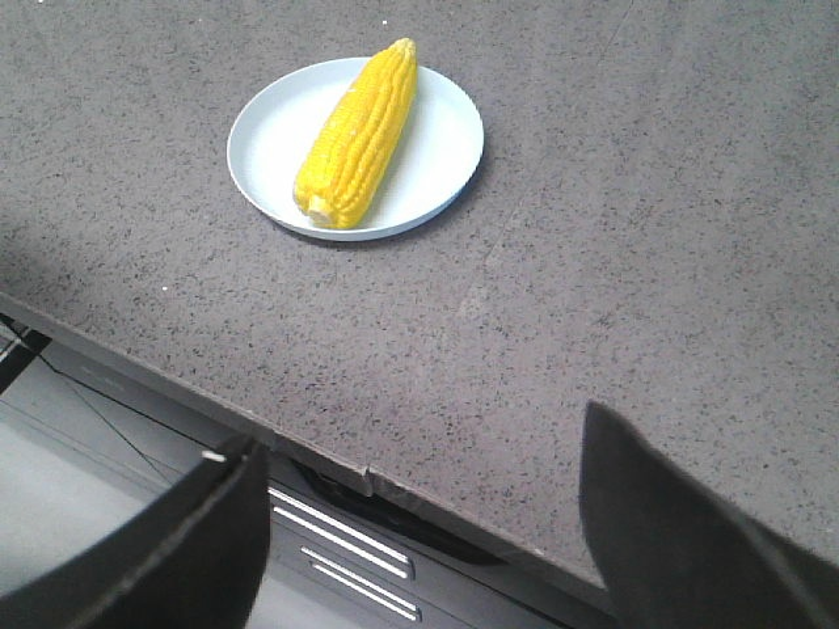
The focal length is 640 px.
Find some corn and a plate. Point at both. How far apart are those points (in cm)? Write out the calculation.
Corn: pixel (342, 171), depth ≈ 40.8 cm
Plate: pixel (278, 125), depth ≈ 49.3 cm
Difference in the image plane ≈ 7.8 cm
Depth difference = 49.3 − 40.8 = 8.5 cm
Total distance = √(difference in the image plane² + depth difference²) = √(7.8² + 8.5²) = 11.5 cm
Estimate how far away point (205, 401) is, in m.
0.373
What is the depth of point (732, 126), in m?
0.486
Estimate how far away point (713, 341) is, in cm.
38.1
